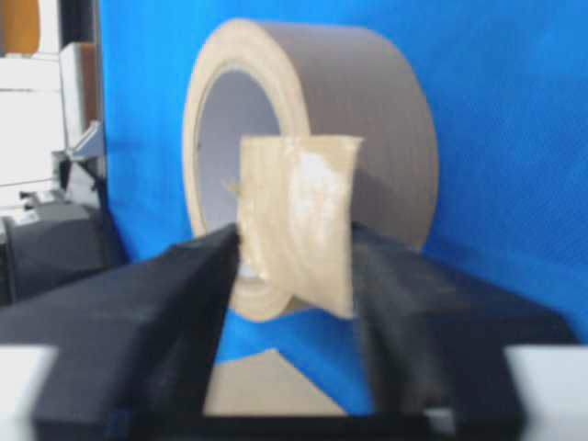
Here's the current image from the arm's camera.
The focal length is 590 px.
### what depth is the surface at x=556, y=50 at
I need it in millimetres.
124 mm

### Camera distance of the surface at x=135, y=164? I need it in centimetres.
41.9 cm

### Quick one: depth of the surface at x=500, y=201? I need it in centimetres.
14.0 cm

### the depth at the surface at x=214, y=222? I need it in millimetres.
223 mm

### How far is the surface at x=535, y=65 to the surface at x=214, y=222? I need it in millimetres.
130 mm

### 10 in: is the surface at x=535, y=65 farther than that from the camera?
no

